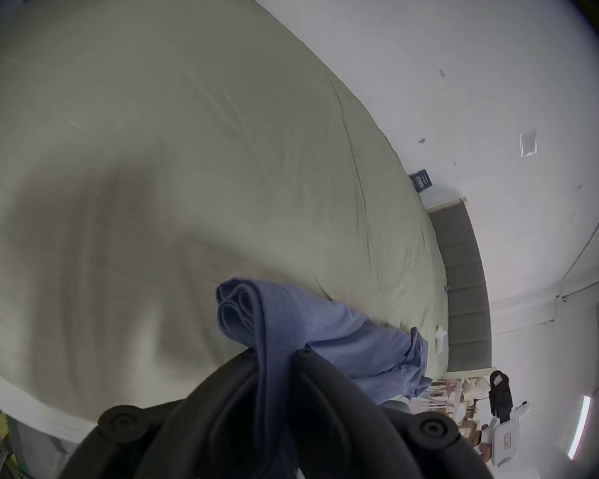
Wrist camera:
Which is further off, point column 162, row 292 or point column 252, row 107?

Point column 252, row 107 is the more distant one.

Say which is nearer to the lens: point column 441, row 199 or point column 166, row 215.

Looks like point column 166, row 215.

How distant is point column 162, row 292 from point column 227, row 164?

They're about 14.8 cm apart.

I'd like to know the distance between point column 441, row 199 and point column 324, row 131.

Roughly 145.5 cm.

Check whether point column 227, row 164 lies at a greater depth than point column 324, row 131. Yes or no?

no

What distance separates point column 316, row 163 from the camera?

Estimated at 35.2 cm.

